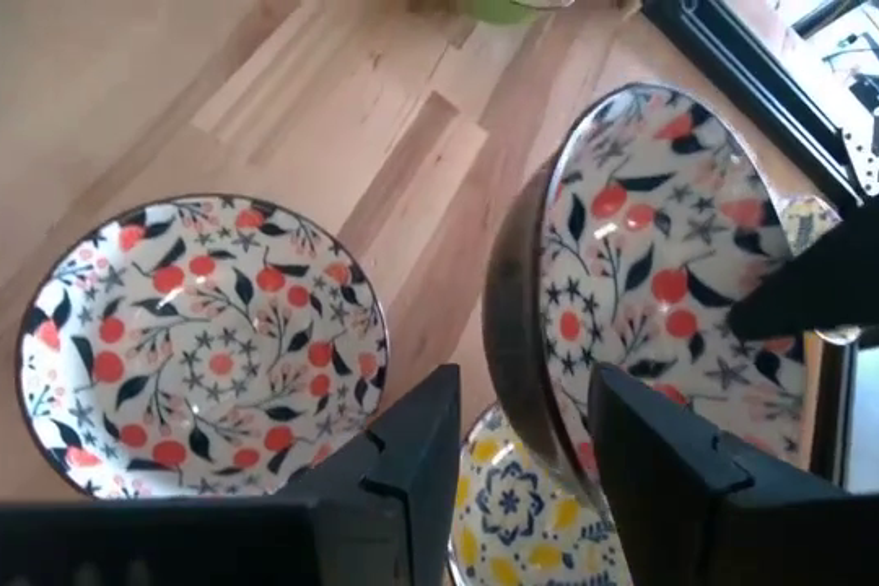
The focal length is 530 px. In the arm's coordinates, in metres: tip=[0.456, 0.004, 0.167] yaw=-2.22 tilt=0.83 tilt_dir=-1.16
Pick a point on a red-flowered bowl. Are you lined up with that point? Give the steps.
Red-flowered bowl: at (204, 336)
Spot straight below the gripper: (333, 435)
Gap right in the image ≈ -0.063 m
Gap up in the image ≈ 0.040 m
Image right, in the arm's axes = (cos(yaw), sin(yaw)) = (cos(-2.22), sin(-2.22)) = (-0.605, -0.797)
Image up, in the arm's axes = (-sin(yaw), cos(yaw)) = (0.797, -0.605)
Move = gap right × image right + gap up × image up = -0.063 × (-0.605, -0.797) + 0.040 × (0.797, -0.605) = (0.070, 0.026) m
New position = tip + move = (0.456, 0.004) + (0.070, 0.026) = (0.526, 0.030) m
Distance to move = √(0.070² + 0.026²) = 0.075 m
Lined up (within 0.02 m)? 0.075 ≥ 0.02, so no
